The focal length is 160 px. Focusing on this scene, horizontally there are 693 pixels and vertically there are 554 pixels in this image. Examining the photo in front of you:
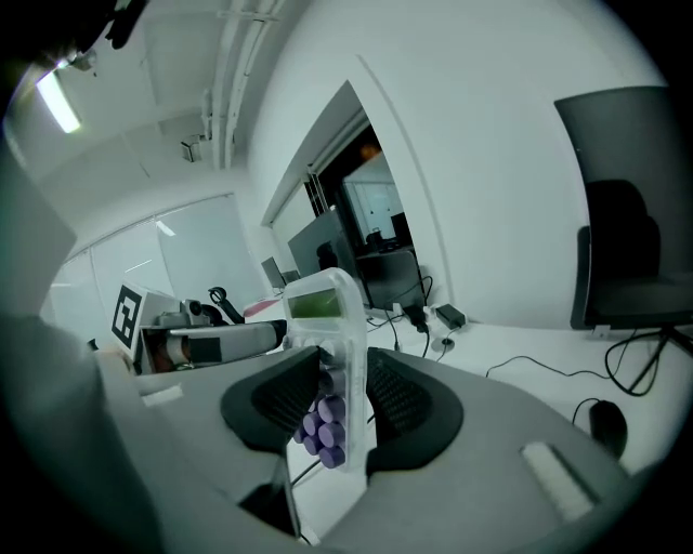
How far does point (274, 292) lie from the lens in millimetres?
2196

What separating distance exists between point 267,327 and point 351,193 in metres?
1.098

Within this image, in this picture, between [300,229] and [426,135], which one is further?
[300,229]

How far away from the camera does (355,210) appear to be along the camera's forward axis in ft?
3.559

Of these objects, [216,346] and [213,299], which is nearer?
[216,346]

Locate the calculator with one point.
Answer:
(330,378)

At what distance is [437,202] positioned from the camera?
0.466 meters

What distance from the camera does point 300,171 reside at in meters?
1.167

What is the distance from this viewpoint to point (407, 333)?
18.46 inches

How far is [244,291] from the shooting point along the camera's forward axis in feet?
6.897

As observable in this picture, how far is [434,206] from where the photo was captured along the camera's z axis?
1.564ft

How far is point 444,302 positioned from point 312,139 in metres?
1.126

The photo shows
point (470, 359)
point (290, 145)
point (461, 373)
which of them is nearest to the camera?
point (461, 373)

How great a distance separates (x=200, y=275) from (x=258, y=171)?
1.545 meters

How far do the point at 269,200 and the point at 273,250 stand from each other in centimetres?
91.8

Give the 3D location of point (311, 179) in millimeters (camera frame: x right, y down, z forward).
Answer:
(-285, -771, 1230)

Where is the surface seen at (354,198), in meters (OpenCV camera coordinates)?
(0.060, -0.498, 1.048)

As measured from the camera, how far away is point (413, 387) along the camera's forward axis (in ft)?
0.205
